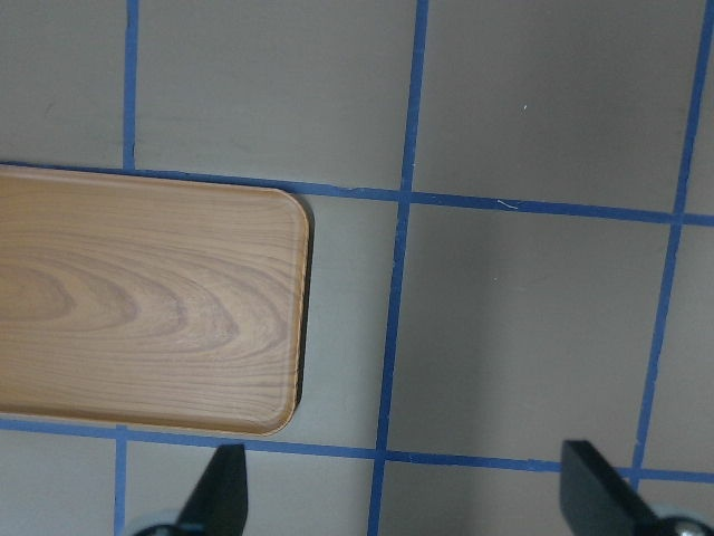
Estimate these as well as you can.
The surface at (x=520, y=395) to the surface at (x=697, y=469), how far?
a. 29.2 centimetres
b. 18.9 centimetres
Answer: b
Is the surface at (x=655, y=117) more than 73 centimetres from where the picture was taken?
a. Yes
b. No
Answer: b
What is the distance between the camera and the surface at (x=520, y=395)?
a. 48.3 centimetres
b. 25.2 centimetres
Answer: a
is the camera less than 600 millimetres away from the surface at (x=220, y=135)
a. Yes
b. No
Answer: a
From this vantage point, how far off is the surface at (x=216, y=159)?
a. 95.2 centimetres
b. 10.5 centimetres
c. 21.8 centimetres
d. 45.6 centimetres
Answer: d
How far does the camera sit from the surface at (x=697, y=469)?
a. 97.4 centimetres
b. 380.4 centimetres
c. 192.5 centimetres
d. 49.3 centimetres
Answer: d
